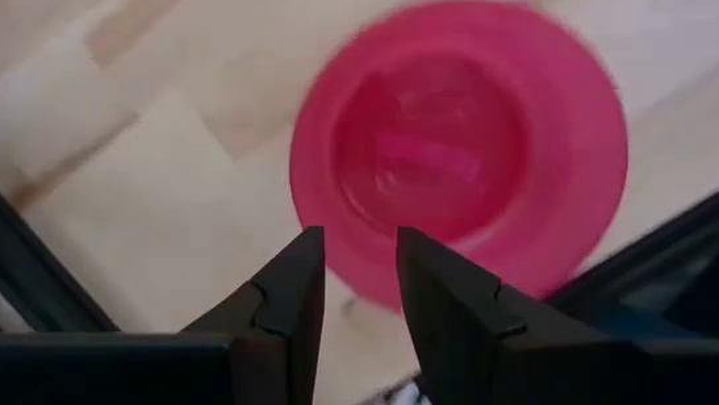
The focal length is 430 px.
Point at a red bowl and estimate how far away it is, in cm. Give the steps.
Pixel: (462, 130)
Opposite edges: (290, 167), (625, 136)
Size in the image = √((625 − 290)² + (167 − 136)²) = 336 px
True size ≈ 15.9 cm
Depth = focal length × true size ÷ size in the image = 430 × 15.9 ÷ 336 = 20.3 cm
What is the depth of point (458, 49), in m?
0.193
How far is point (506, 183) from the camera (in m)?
0.206
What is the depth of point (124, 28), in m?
0.201
